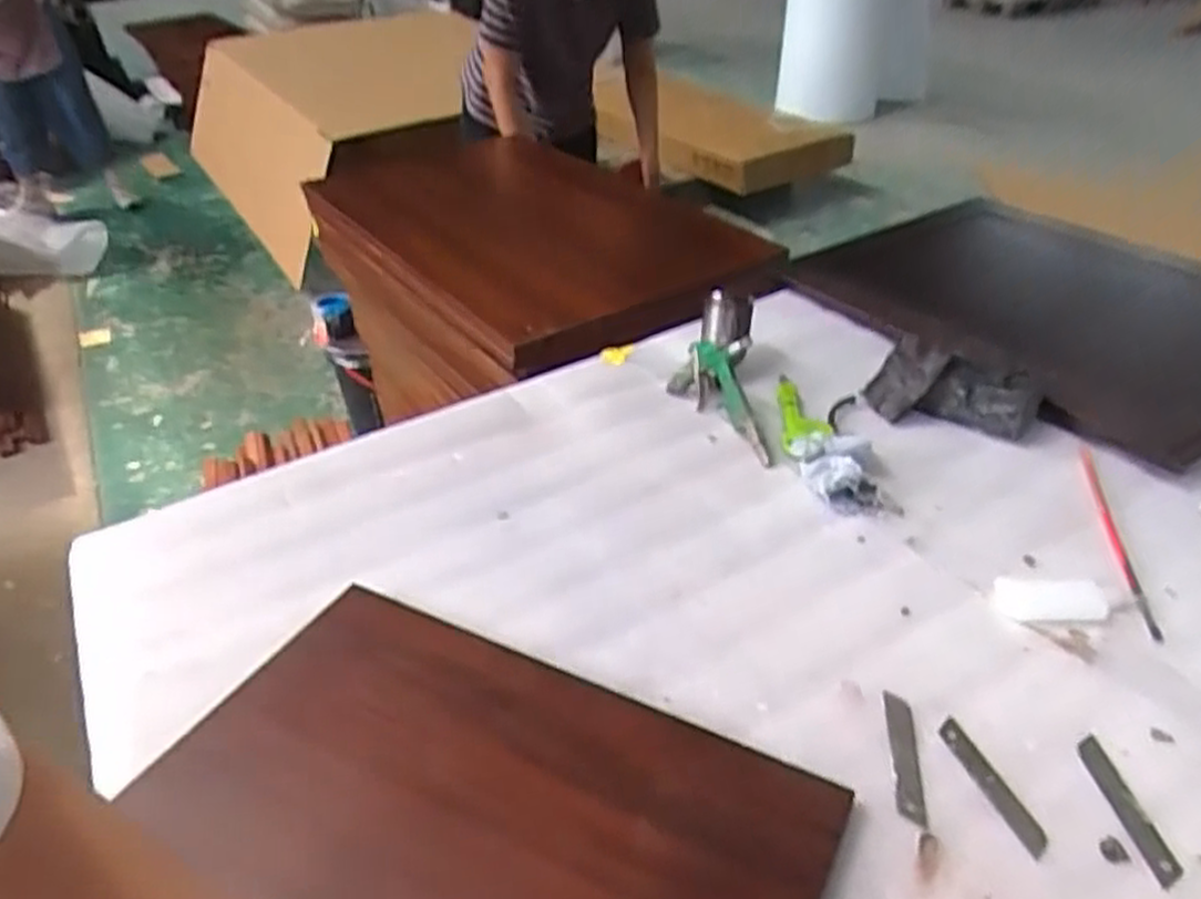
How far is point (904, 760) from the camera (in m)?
0.566
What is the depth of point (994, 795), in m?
0.545
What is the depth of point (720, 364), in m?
0.842
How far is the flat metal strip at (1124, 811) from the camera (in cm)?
52.8
